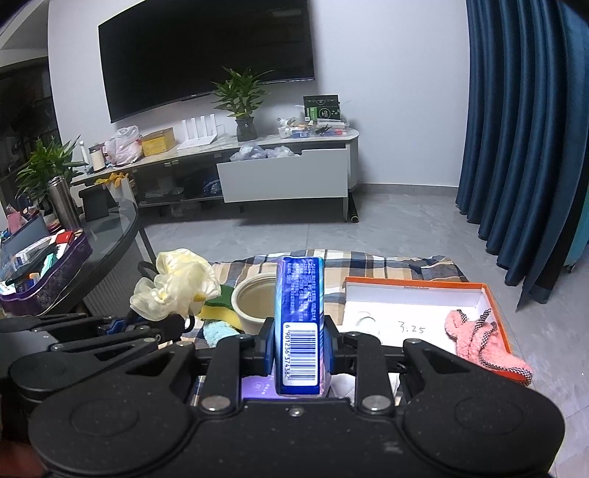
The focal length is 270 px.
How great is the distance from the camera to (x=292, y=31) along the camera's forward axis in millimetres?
1125

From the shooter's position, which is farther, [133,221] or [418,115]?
[418,115]

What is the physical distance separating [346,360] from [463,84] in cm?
184.7

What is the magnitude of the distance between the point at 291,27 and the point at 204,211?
1.270 metres

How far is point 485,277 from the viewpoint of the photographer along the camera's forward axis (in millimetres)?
1002

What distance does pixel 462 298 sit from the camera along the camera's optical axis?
14.85 inches

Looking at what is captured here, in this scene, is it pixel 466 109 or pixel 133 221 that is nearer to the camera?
pixel 133 221

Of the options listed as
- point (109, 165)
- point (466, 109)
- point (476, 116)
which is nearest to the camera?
point (476, 116)

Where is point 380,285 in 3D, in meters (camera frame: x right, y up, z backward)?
(0.128, -0.042, -0.409)

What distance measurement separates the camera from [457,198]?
4.936 feet

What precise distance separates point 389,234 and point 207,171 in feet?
3.425

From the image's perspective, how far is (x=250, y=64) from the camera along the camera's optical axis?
1257mm

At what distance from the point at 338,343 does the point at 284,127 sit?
1.360m

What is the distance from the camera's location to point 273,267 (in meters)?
0.512

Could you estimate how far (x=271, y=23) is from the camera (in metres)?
1.102

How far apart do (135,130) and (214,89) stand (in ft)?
1.857

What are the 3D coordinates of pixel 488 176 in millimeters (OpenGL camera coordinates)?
(1020, 434, -1160)

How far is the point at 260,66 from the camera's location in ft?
4.138

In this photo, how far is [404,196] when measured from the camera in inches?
66.33

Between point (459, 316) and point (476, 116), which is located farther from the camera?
point (476, 116)

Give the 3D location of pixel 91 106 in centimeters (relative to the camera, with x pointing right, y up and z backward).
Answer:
(-160.8, 118.4, -144.9)

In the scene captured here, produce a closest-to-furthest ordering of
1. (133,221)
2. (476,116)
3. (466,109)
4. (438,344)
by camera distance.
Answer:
(438,344) < (133,221) < (476,116) < (466,109)

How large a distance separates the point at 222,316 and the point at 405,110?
159.2 centimetres
